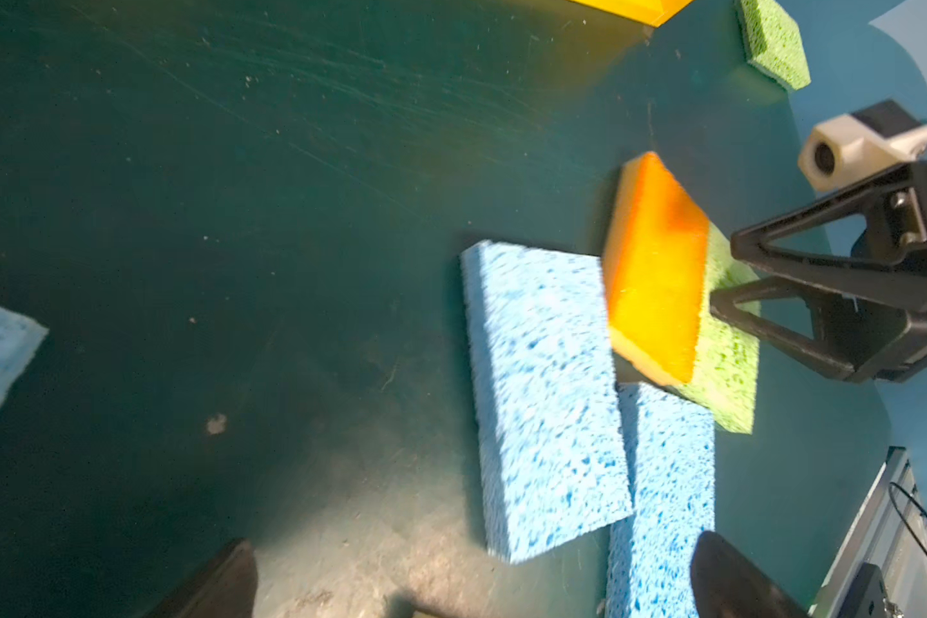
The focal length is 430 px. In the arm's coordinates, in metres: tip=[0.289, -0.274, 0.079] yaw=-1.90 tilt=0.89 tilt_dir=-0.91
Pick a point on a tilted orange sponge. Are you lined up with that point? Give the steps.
Tilted orange sponge: at (658, 271)
Spot straight below the gripper: (354, 504)
Error right in the image ≈ 0.161 m
Error up in the image ≈ 0.100 m
Image right, in the arm's axes = (cos(yaw), sin(yaw)) = (cos(-1.90), sin(-1.90)) = (-0.323, -0.946)
Image up, in the arm's axes = (-sin(yaw), cos(yaw)) = (0.946, -0.323)
Move = error right · image right + error up · image up = 0.161 · (-0.323, -0.946) + 0.100 · (0.946, -0.323) = (0.043, -0.185) m
New position = tip + move = (0.289, -0.274) + (0.043, -0.185) = (0.332, -0.459) m
Length of the move = √(0.043² + (-0.185)²) = 0.190 m
Lined up (within 0.02 m)? 0.190 ≥ 0.02, so no
